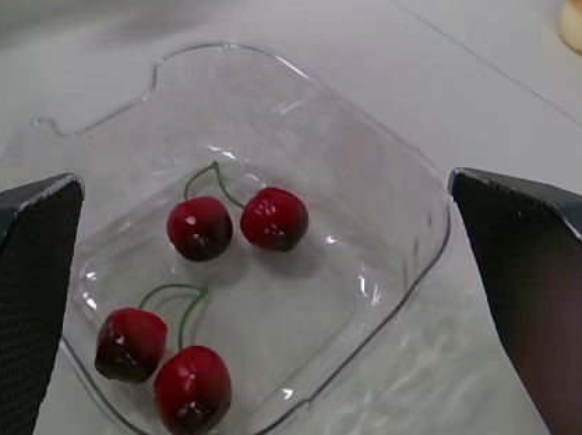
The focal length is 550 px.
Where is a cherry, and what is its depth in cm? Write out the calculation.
Pixel: (277, 215)
Edge pixels: (246, 205), (303, 234)
Size in the image = √((303 - 246)² + (234 - 205)²) = 64 px
Real size ≈ 3.0 cm
Depth = focal length · real size / size in the image = 550 · 3.0 / 64 = 25.8 cm
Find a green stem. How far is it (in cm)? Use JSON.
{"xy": [214, 166], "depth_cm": 30.3}
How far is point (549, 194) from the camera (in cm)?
7.7
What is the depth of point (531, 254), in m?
0.08
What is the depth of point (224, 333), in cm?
24.1
